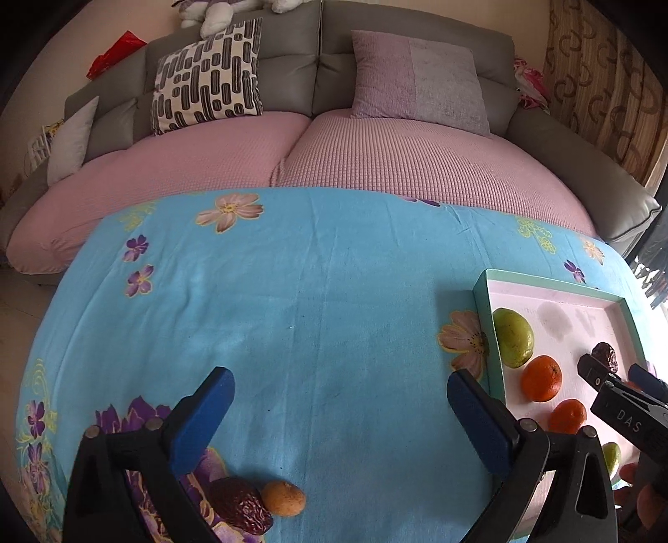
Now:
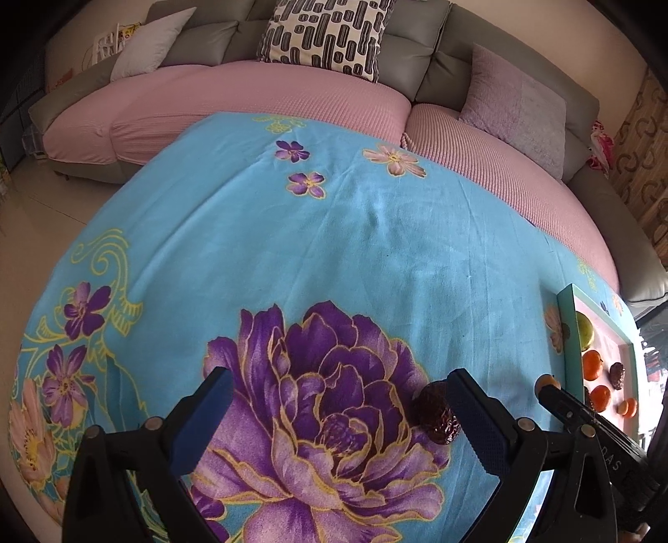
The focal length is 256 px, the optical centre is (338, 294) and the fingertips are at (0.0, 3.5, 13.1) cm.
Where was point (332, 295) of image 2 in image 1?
[142, 391]
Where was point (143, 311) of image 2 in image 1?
[58, 417]
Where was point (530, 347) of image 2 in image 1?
[399, 398]
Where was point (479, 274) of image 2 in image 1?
[311, 317]
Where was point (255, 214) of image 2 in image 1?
[102, 328]
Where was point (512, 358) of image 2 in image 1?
[355, 424]
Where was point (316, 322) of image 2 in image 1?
[133, 415]
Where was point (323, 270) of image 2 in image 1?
[138, 368]
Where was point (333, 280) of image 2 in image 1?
[144, 376]
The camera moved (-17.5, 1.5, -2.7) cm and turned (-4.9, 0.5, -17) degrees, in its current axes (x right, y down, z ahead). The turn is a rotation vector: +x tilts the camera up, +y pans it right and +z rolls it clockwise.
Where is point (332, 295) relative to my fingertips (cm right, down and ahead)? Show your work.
Same point in image 1: (142, 391)
Lens distortion: too large to triangulate
Estimated depth ≈ 18.6 cm
Right of the camera = (x − centre x) × depth / focal length = (332 − 338) × 18.6 / 256 = -0.4 cm
Down from the camera = (y − centre y) × depth / focal length = (295 − 294) × 18.6 / 256 = 0.1 cm
From the fingertips = (right, down, depth) − fingertips = (-0.4, 0.1, 18.6) − (0.0, 3.5, 13.1) = (-0.4, -3.4, 5.5) cm
Between the fingers? no
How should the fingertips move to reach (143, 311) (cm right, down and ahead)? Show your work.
Same point in image 1: (58, 417)
Lens distortion: too large to triangulate
Estimated depth ≈ 14.2 cm
Right of the camera ≈ -13.8 cm
Down from the camera ≈ 1.2 cm
From the fingertips = (right, down, depth) − fingertips = (-13.8, 1.2, 14.2) − (0.0, 3.5, 13.1) = (-13.8, -2.3, 1.1) cm
Between the fingers? no
